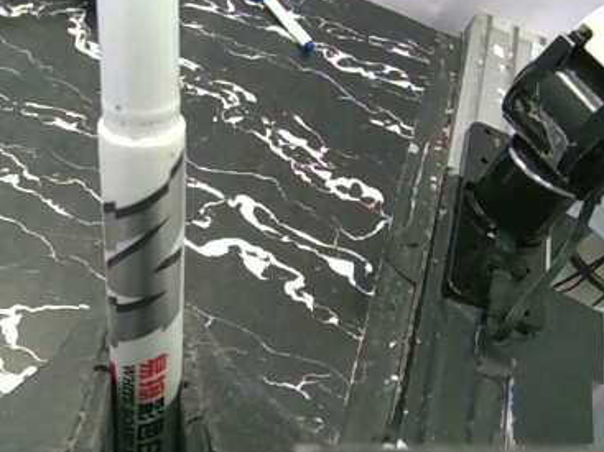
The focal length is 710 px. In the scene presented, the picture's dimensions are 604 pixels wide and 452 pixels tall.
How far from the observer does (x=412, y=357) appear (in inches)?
18.33

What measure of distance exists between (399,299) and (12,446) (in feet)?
1.408

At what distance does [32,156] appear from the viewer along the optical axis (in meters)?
0.448

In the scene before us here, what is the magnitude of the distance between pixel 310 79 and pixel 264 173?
0.427ft

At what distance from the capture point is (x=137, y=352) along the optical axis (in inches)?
3.70

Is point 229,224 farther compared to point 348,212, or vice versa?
point 348,212

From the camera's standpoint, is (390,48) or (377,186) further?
(390,48)

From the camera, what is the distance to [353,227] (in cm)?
51.8

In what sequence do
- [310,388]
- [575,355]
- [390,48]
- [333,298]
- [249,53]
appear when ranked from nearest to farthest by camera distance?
[310,388] → [333,298] → [575,355] → [249,53] → [390,48]

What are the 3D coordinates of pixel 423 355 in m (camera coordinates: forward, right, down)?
(0.470, 0.074, 0.082)

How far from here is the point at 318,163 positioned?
1.801 feet

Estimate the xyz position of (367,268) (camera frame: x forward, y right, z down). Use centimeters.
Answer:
(49.8, 4.2, 2.9)

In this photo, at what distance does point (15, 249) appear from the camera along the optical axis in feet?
1.311

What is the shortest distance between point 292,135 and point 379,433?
0.239 m

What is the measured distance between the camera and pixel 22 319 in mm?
373

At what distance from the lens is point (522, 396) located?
0.473m

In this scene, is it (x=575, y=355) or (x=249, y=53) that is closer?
(x=575, y=355)

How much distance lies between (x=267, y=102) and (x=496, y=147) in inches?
7.62

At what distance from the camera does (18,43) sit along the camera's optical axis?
1.681 ft

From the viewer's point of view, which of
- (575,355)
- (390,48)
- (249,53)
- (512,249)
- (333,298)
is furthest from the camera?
(390,48)

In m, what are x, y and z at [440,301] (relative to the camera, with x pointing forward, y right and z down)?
(0.504, 0.090, 0.051)

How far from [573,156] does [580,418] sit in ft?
0.531

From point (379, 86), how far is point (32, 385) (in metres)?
0.577
